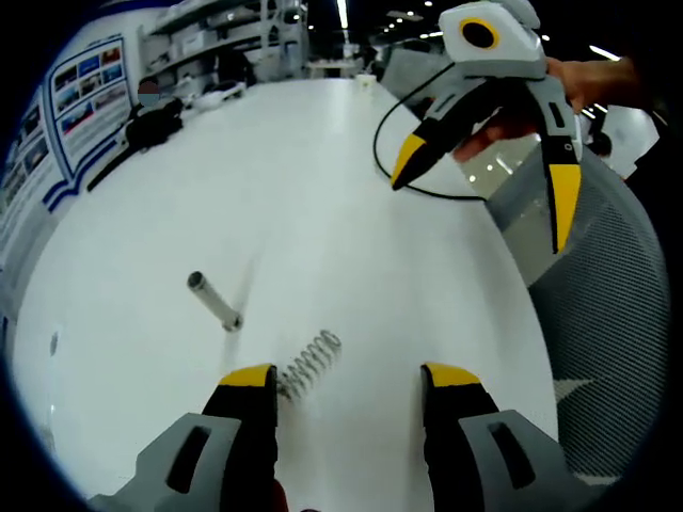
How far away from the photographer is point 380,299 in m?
0.166

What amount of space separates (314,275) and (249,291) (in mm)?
54

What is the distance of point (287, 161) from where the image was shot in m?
0.296

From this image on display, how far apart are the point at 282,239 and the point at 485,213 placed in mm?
238

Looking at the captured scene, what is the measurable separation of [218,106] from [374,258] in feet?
3.096

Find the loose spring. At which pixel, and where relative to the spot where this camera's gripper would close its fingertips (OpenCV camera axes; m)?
(310,363), offset (-0.026, 0.007, 0.019)

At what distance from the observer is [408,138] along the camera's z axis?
158 mm

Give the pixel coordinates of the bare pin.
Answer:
(213,301)

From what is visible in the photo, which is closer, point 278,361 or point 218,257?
point 278,361

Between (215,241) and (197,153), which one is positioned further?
(197,153)

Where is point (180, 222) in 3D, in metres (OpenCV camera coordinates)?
(-0.197, -0.046, 0.216)

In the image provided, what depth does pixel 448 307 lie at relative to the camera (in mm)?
162

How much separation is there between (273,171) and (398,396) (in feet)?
0.954

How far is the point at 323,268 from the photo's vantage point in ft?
0.598

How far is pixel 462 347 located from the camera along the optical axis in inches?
5.56

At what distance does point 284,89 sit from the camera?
808 millimetres

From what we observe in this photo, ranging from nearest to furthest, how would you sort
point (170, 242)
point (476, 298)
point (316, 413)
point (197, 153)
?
1. point (316, 413)
2. point (476, 298)
3. point (170, 242)
4. point (197, 153)

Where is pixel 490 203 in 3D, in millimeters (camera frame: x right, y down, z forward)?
(192, -77, 249)

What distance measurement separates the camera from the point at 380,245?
0.655 feet
